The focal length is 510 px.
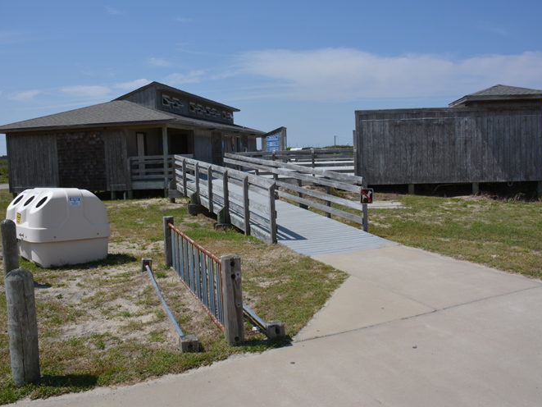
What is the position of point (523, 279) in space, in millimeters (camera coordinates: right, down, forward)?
(3476, 1044, 6965)

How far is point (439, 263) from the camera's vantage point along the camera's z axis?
796 centimetres

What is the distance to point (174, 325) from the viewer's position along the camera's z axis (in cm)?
531

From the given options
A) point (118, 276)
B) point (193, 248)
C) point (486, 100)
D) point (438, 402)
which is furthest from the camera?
point (486, 100)

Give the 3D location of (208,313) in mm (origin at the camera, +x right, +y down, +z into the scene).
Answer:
(-722, 1268, 5883)

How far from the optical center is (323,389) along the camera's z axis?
13.0 ft

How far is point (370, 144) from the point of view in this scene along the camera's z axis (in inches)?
804

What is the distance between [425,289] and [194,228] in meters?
7.41

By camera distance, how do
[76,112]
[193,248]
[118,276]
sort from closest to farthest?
[193,248] < [118,276] < [76,112]

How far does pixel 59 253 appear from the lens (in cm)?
868

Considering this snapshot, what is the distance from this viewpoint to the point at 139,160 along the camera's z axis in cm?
2130

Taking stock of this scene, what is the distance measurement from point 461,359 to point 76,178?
2044 cm

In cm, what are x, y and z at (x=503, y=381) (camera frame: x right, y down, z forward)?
(184, 141, 401)

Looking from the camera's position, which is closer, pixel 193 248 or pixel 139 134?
pixel 193 248

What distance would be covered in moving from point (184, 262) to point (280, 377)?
344 cm

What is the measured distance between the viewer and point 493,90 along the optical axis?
20.5m

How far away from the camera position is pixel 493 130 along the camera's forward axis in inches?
801

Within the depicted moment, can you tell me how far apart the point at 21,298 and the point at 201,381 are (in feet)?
5.44

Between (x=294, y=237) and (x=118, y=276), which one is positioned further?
(x=294, y=237)

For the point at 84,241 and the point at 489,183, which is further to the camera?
the point at 489,183

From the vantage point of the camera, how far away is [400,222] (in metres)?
13.0

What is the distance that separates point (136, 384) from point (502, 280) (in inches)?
200

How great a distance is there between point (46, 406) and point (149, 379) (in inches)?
31.5
